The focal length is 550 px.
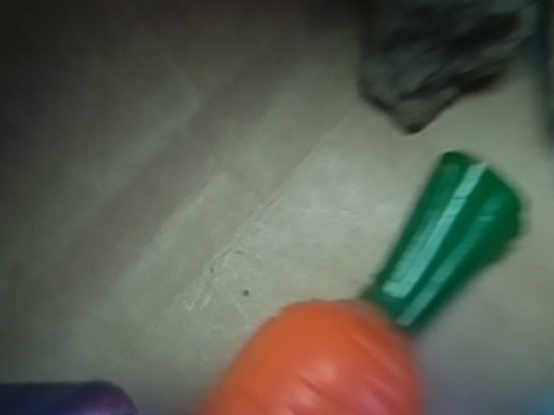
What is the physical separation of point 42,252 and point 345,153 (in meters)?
0.060

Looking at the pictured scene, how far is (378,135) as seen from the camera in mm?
110

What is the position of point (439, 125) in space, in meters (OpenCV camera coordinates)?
(0.033, -0.017, 0.110)

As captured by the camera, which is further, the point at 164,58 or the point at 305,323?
the point at 164,58

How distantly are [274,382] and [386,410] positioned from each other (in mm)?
17

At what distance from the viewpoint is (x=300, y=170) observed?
4.35 inches

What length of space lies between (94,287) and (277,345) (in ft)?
0.144

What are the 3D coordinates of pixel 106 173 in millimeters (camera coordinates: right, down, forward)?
(-32, -6, 105)

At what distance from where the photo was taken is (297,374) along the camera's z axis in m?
0.078

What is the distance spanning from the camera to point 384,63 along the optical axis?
0.100 meters

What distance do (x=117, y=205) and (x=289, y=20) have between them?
0.049 m

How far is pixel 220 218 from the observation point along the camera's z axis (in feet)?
0.360

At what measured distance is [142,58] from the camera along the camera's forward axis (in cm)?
10.1

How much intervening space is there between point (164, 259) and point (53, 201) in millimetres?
22

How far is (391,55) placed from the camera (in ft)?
0.320

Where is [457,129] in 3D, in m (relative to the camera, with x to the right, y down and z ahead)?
(0.037, -0.016, 0.109)

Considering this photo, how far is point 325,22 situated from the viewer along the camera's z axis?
0.110 m

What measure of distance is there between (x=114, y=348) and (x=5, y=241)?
0.091ft

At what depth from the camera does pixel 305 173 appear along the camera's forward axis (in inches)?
4.34
